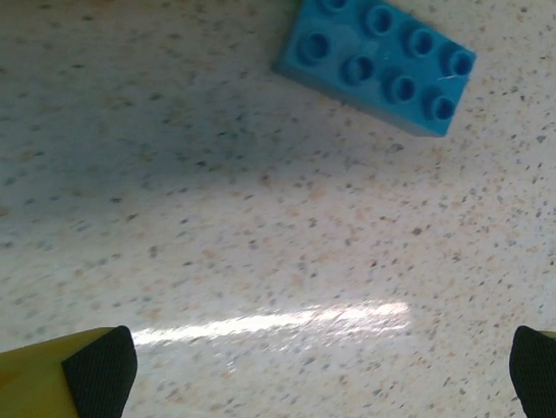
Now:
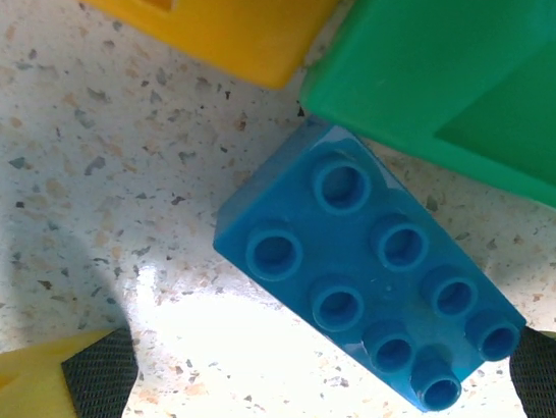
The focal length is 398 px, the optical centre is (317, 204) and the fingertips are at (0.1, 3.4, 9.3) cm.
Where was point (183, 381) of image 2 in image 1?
[306, 192]
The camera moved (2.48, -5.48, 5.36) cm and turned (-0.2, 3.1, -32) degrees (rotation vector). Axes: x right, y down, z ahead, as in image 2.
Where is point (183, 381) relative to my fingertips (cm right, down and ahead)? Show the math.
Same point in image 1: (306, 192)
Lens distortion: small
Corrected for the turn = (306, 192) rotated by (0.2, -3.1, 32) degrees = (294, 181)
Shift in y = 181 − 381 = -200 px
Pixels from centre = 181 − 204 = -23 px
Depth = (focal length × move down − pixels from centre × move ahead) ÷ shift = (398 × (-5.48) − (-23) × 5.36) ÷ (-200) = (-2181.04 − (-123.28)) ÷ (-200) = -2057.76 ÷ (-200) = 10.3 cm
Right of the camera = (x − centre x) × depth ÷ focal length = (183 − 317) × 10.3 ÷ 398 = -3.5 cm
Down from the camera = (y − centre y) × depth ÷ focal length = (381 − 204) × 10.3 ÷ 398 = 4.6 cm
From the fingertips = (right, down, depth) − fingertips = (-3.5, 4.6, 10.3) − (0.1, 3.4, 9.3) = (-3.6, 1.2, 1.0) cm
Is that point where the fingertips would close? maybe
